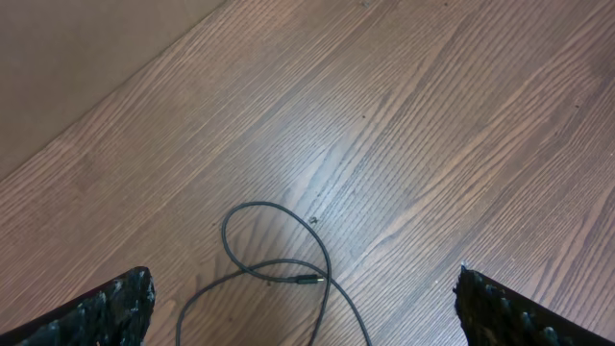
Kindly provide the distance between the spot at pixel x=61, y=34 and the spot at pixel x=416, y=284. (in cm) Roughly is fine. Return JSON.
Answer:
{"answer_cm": 47}
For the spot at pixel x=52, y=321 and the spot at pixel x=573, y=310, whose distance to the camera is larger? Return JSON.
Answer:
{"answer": "spot at pixel x=573, y=310"}
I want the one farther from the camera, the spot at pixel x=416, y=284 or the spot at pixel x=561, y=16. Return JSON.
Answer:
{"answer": "spot at pixel x=561, y=16"}
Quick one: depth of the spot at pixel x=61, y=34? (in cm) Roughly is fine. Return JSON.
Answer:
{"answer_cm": 32}
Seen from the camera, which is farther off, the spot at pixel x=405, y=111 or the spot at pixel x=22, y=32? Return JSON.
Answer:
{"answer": "spot at pixel x=405, y=111"}
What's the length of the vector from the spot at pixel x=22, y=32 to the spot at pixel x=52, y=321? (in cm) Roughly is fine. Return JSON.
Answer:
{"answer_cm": 36}
